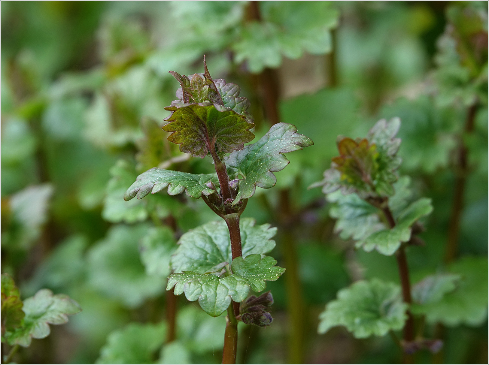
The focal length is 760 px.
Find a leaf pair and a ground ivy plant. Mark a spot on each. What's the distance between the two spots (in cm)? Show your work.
Leaf pair: at (237, 164), depth ≈ 17.6 cm
Ground ivy plant: at (227, 194), depth ≈ 16.9 cm
Gap in the image plane ≈ 0.7 cm
Depth gap = 17.6 − 16.9 = 0.7 cm
Straight-line distance = √(gap in the image plane² + depth gap²) = √(0.7² + 0.7²) = 1.0 cm
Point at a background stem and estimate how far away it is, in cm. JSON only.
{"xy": [404, 286], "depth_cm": 20.5}
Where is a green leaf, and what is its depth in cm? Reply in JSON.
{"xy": [218, 245], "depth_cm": 18.3}
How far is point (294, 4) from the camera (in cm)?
27.0
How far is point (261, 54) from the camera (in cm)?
24.8
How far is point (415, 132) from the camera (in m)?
0.265
